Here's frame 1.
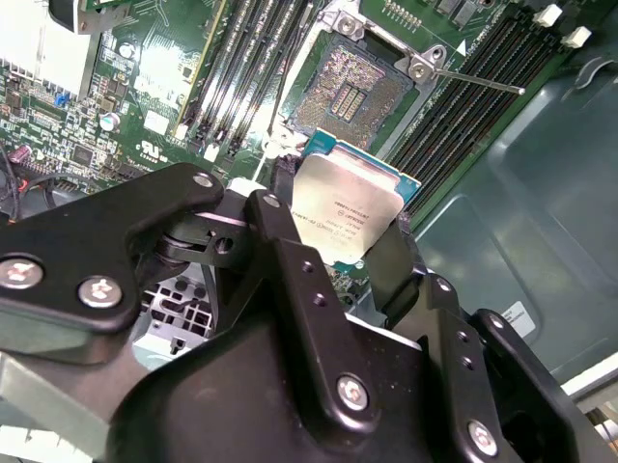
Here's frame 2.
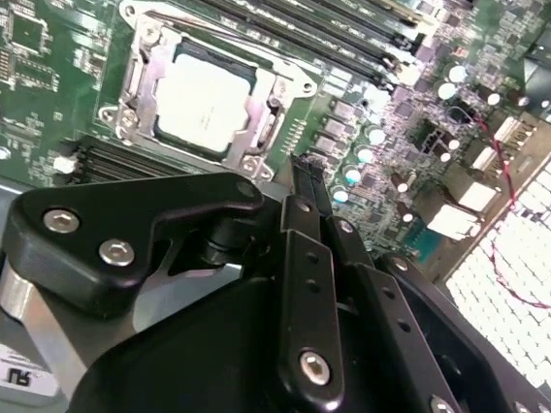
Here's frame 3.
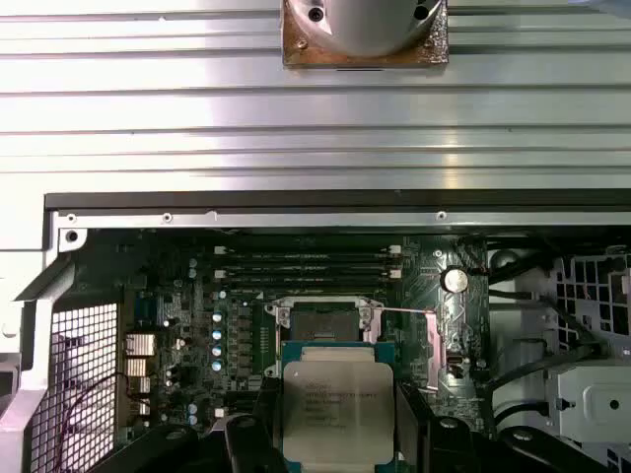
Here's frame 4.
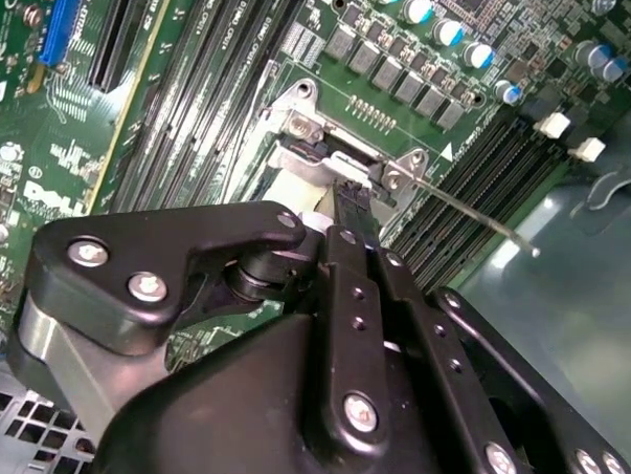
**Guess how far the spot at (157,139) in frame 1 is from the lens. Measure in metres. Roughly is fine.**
0.24

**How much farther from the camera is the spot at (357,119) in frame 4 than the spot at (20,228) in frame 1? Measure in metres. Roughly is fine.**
0.10

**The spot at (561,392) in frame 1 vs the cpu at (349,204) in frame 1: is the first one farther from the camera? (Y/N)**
N

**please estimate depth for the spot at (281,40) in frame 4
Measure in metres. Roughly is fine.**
0.15

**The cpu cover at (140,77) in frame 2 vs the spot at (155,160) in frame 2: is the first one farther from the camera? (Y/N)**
N

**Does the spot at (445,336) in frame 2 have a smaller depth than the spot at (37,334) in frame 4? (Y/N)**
N

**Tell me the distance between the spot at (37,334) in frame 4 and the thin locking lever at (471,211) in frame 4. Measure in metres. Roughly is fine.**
0.17

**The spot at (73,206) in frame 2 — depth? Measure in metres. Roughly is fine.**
0.08

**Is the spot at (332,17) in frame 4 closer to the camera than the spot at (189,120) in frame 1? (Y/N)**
Y

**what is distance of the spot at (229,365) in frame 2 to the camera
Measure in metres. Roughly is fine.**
0.07

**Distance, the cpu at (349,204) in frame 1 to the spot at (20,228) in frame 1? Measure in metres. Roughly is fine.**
0.10

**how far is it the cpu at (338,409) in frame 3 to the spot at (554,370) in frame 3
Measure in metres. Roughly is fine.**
0.19

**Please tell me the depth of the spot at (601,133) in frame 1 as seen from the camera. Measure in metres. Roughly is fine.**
0.17

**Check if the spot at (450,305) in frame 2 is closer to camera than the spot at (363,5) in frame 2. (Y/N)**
Y

